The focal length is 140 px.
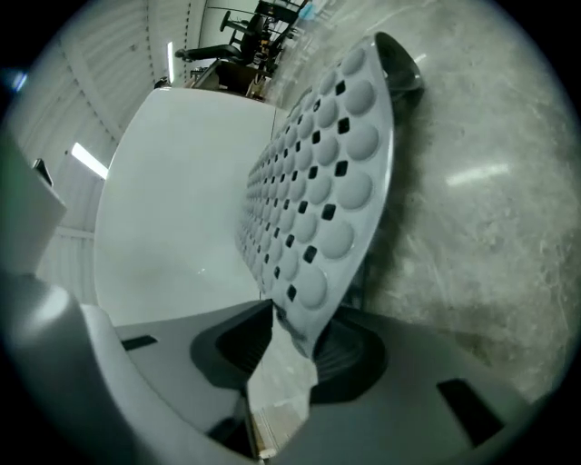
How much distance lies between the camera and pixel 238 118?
16.37 inches

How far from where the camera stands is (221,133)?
1.274ft

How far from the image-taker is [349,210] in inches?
2.80

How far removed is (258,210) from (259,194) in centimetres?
2.4

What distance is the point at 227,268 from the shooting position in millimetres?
379

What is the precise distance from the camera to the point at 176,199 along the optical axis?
1.059 feet

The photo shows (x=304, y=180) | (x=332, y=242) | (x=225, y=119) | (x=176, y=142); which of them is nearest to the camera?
(x=332, y=242)

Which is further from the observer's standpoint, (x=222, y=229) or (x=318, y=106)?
(x=222, y=229)

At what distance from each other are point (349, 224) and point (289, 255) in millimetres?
51

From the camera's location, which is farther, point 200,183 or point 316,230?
point 200,183

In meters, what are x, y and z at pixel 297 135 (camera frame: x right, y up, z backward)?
(0.005, 0.090, -0.112)

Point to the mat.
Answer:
(318, 173)

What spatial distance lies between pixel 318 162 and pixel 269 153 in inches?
3.63

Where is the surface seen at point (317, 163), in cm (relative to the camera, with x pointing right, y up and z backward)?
(1.9, 5.1, -9.6)

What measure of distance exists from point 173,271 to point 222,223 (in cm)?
20.0

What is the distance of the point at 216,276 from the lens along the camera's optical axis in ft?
1.190

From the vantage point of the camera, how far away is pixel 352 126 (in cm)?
6.8

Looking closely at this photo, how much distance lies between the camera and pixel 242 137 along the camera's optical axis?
422 mm
